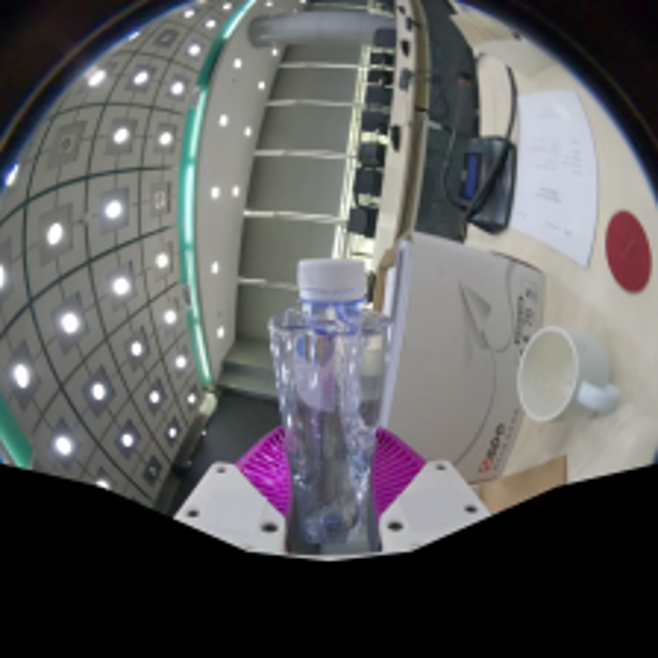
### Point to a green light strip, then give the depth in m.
(189, 215), 2.79 metres

